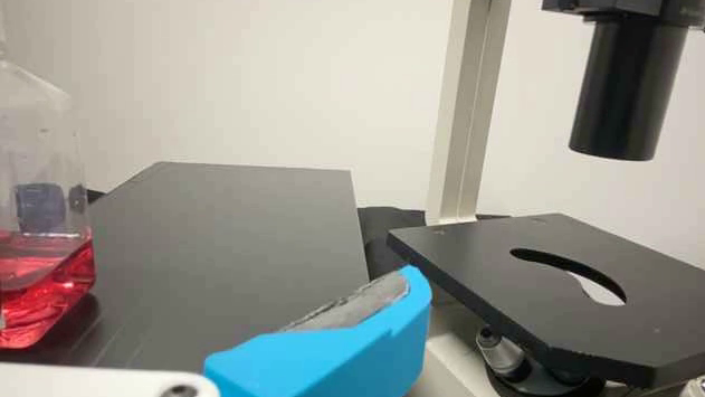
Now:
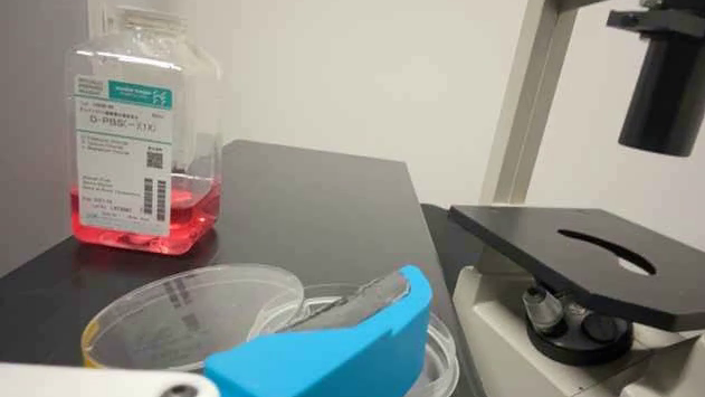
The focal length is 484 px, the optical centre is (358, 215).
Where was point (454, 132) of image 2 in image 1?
[406, 129]
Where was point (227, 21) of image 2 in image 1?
[150, 28]
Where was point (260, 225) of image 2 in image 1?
[156, 280]
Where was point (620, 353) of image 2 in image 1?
[592, 396]
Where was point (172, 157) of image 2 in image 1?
out of view
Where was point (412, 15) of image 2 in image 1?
[351, 8]
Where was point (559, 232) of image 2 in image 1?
[512, 253]
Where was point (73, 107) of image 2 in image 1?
out of view
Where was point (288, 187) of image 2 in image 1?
[205, 219]
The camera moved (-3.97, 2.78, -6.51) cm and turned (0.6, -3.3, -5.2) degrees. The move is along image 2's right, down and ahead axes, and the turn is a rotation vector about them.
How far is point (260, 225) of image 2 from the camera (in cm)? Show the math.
In image 1: (156, 280)
Lens distortion: small
Without the rotation = (156, 280) rotated by (-0.6, 3.3, 5.2) degrees = (183, 267)
Shift in x = 183 - 260 = -77 px
Pixels from centre = 183 - 358 = -175 px
Depth = (focal length × move right - pixels from centre × move ahead) / shift = (484 × (-3.97) - (-175) × (-6.51)) / (-77) = (-1921.48 - 1139.25) / (-77) = -3060.73 / (-77) = 39.7 cm
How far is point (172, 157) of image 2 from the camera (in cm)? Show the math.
In image 1: out of view, so can't triangulate
Depth ≈ 30.4 cm
